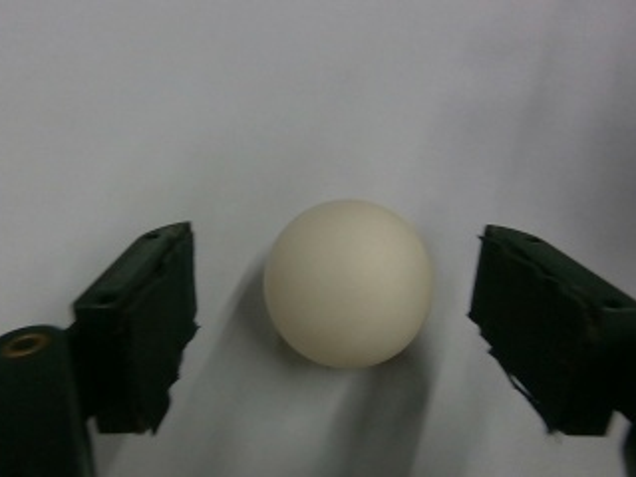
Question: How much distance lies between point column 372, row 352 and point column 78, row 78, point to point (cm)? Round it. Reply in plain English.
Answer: Point column 372, row 352 and point column 78, row 78 are 15 cm apart.

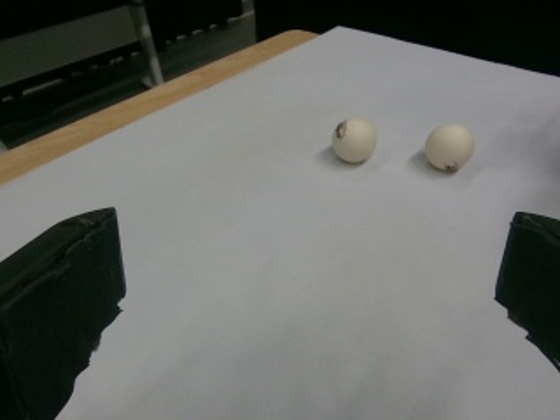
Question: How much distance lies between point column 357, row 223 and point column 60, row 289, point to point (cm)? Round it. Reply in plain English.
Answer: Point column 357, row 223 and point column 60, row 289 are 25 cm apart.

